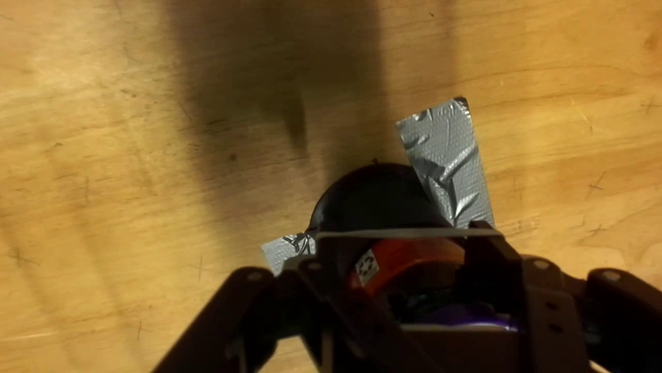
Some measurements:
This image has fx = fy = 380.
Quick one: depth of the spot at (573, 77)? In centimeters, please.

25.7 centimeters

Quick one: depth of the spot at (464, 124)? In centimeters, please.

25.7 centimeters

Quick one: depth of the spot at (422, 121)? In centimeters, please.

25.2 centimeters

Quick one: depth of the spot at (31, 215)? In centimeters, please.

23.6 centimeters

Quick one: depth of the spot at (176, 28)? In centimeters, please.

21.2 centimeters

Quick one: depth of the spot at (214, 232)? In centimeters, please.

25.7 centimeters

